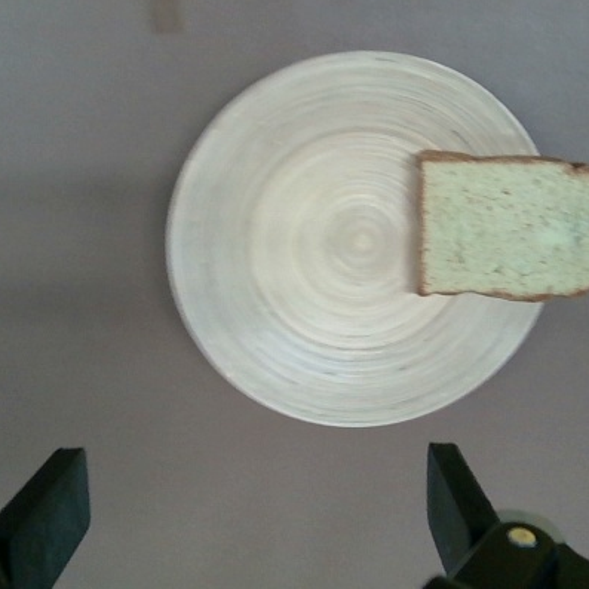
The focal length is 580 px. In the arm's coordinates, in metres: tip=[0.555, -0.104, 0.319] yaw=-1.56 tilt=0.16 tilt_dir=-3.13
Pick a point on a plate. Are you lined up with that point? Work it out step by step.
Plate: pixel (294, 217)
Going straight down, the gripper lands at: (283, 221)
Offset right in the image: about 0.009 m
Offset up in the image: about 0.004 m
Image right, in the arm's axes = (cos(yaw), sin(yaw)) = (cos(-1.56), sin(-1.56)) = (0.011, -1.000)
Image up, in the arm's axes = (-sin(yaw), cos(yaw)) = (1.000, 0.011)
Move = offset right * image right + offset up * image up = 0.009 * (0.011, -1.000) + 0.004 * (1.000, 0.011) = (0.004, -0.009) m
New position = tip + move = (0.555, -0.104) + (0.004, -0.009) = (0.559, -0.113) m
Distance to move = sqrt(0.004^2 + (-0.009)^2) = 0.010 m
Lined up (within 0.02 m)? 0.010 < 0.02, so yes
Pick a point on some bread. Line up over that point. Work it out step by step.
Bread: pixel (515, 226)
Going straight down, the gripper lands at: (283, 221)
Offset right in the image: about 0.174 m
Offset up in the image: about 0.002 m
Image right, in the arm's axes = (cos(yaw), sin(yaw)) = (cos(-1.56), sin(-1.56)) = (0.011, -1.000)
Image up, in the arm's axes = (-sin(yaw), cos(yaw)) = (1.000, 0.011)
Move = offset right * image right + offset up * image up = 0.174 * (0.011, -1.000) + 0.002 * (1.000, 0.011) = (0.004, -0.174) m
New position = tip + move = (0.555, -0.104) + (0.004, -0.174) = (0.559, -0.278) m
Distance to move = sqrt(0.004^2 + (-0.174)^2) = 0.174 m
Lined up before moving (within 0.02 m)? 0.174 >= 0.02, so no
